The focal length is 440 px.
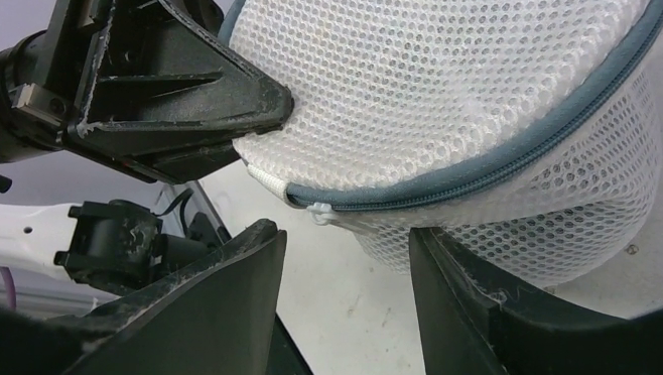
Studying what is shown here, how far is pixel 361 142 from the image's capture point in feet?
0.451

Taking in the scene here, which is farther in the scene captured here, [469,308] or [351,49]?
[351,49]

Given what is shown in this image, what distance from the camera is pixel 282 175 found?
14.3 centimetres

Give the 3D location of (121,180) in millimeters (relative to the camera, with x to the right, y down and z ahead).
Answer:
(-345, -11, 734)

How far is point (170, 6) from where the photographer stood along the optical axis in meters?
0.182

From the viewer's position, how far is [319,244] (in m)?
0.387

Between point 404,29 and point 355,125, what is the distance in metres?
0.041

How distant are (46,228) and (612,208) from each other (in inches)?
17.89

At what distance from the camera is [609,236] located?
0.169 metres

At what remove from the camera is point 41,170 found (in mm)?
676

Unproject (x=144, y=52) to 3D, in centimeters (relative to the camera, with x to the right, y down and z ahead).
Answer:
(-8.1, -5.9, 19.2)

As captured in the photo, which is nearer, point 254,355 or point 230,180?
point 254,355

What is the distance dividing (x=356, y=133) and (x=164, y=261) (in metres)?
0.390

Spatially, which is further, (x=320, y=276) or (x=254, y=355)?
(x=320, y=276)

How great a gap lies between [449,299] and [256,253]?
5.1cm

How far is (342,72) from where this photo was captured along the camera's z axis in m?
0.159

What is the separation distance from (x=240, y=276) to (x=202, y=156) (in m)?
0.099

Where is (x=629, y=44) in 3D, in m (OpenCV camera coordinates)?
(0.077, -0.037, 0.107)

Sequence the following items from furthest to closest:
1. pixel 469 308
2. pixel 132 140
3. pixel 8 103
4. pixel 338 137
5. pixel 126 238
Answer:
pixel 126 238, pixel 8 103, pixel 132 140, pixel 338 137, pixel 469 308

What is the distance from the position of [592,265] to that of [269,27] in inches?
6.73

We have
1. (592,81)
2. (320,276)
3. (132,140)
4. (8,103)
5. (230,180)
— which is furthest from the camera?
(230,180)

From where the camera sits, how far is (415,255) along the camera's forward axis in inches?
5.25

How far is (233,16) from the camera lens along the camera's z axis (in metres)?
0.190
